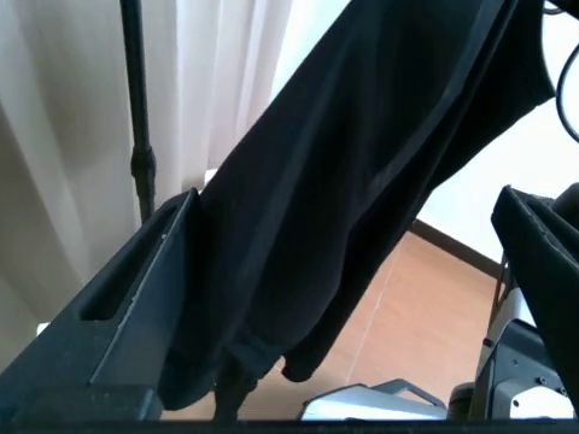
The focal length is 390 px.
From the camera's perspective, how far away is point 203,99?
1.030 meters

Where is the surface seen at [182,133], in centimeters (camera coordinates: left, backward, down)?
(27.8, -104.9, -22.0)

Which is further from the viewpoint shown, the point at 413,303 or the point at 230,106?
the point at 413,303

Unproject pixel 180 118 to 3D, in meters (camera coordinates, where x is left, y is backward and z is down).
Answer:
(0.267, -0.987, -0.243)

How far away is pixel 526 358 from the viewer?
1.542 feet

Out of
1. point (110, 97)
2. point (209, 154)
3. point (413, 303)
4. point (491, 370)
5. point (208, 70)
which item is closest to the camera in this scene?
point (491, 370)

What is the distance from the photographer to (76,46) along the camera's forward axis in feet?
2.176

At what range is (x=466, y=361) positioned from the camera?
1.381m

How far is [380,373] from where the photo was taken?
1.301 meters

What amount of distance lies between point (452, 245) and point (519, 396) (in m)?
1.302

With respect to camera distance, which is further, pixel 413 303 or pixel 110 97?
pixel 413 303

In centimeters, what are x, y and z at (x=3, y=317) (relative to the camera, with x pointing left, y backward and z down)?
(61.6, -89.3, 21.8)

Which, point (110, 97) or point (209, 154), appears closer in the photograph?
point (110, 97)

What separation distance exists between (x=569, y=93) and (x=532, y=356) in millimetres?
1021

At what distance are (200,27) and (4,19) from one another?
0.401 m

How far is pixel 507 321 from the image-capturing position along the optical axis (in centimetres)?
48.0

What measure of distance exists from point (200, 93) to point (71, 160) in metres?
0.361

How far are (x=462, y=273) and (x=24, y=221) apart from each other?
1531 mm

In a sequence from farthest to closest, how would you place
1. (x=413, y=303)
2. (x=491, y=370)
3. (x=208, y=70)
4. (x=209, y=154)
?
(x=413, y=303), (x=209, y=154), (x=208, y=70), (x=491, y=370)

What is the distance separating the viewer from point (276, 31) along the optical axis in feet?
3.716

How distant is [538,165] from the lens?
1.284 metres

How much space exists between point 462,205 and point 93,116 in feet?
4.301

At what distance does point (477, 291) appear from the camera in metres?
1.590
